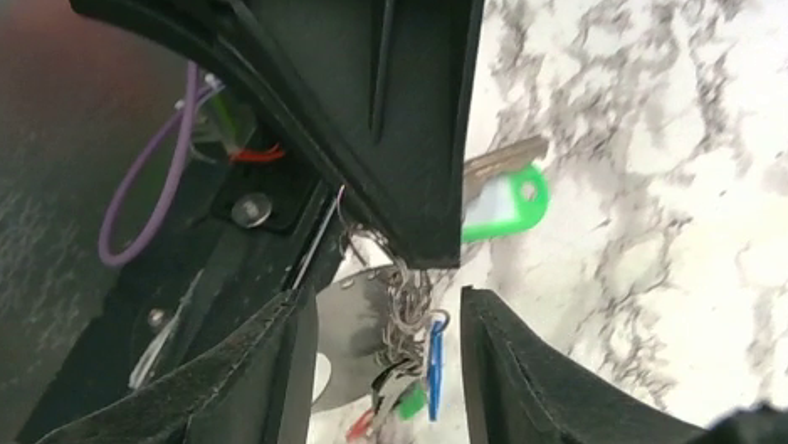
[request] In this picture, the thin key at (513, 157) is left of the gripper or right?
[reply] right
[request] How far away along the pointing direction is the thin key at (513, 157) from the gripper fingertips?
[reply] about 52 mm
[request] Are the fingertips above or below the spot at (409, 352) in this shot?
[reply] above
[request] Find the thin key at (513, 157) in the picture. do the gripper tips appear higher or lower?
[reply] lower
